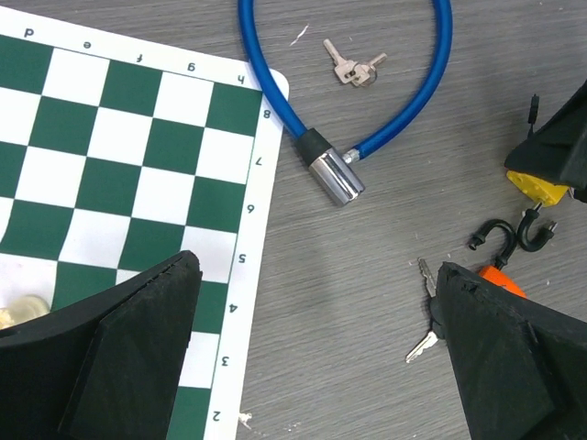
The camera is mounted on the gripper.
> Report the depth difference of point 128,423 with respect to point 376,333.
-20.1 cm.
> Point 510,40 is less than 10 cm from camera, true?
No.
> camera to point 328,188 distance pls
29.3 cm.
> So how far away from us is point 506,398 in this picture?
8.5 cm.
